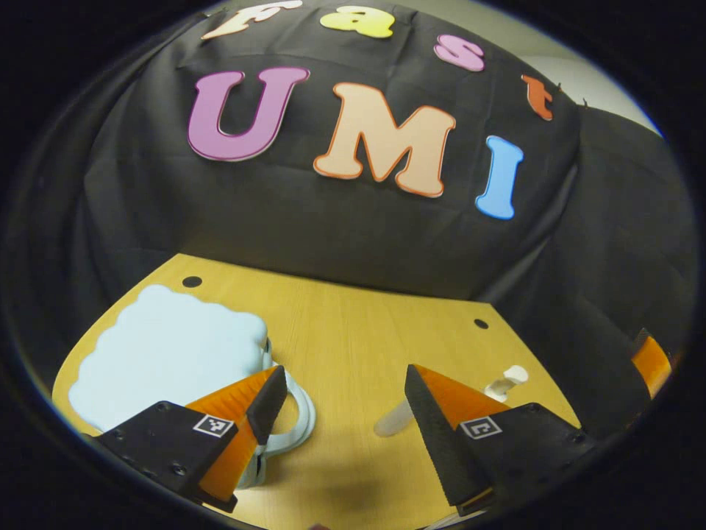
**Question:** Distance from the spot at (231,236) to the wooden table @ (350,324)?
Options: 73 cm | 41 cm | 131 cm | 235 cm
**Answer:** 41 cm

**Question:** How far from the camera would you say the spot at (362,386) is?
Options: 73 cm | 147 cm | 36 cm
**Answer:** 36 cm

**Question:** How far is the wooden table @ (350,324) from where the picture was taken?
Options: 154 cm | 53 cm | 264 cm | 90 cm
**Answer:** 53 cm

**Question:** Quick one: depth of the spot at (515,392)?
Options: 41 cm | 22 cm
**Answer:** 41 cm

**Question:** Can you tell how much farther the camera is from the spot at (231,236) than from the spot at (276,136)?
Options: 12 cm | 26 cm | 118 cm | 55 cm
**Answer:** 12 cm

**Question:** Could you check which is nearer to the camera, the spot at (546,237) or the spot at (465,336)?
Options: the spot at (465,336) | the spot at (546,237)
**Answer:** the spot at (465,336)

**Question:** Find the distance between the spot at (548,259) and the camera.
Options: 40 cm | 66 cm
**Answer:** 66 cm

